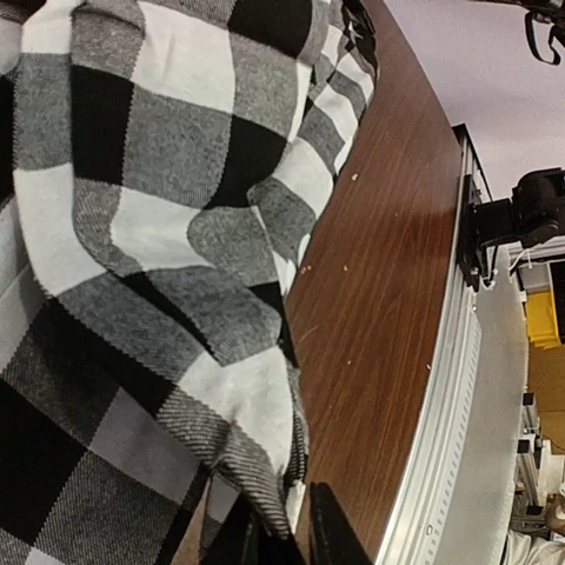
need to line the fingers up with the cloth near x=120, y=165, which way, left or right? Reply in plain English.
To line up with the cloth near x=120, y=165, the gripper must shift left.
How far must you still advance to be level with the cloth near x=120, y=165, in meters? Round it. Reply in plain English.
Only counting the approach direction, the cloth near x=120, y=165 is forward of the fingertip plane by 0.06 m.
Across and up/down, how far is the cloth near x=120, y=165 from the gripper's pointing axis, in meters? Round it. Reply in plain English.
The sideways and vertical offset from the gripper's axis to the cloth near x=120, y=165 is 0.05 m to the left and 0.08 m up.
